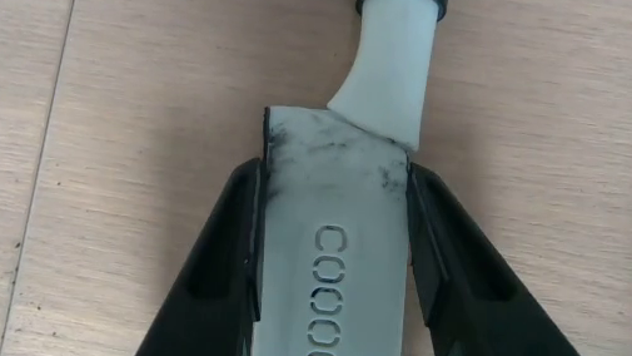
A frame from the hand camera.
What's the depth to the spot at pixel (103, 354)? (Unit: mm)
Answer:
124 millimeters from the camera.
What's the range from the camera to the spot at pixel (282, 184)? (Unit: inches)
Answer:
Somewhere near 4.9 inches.
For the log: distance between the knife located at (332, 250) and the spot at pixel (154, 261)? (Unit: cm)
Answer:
~5.7 centimeters
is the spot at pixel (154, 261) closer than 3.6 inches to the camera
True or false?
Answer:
False
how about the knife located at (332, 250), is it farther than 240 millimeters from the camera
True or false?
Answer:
False
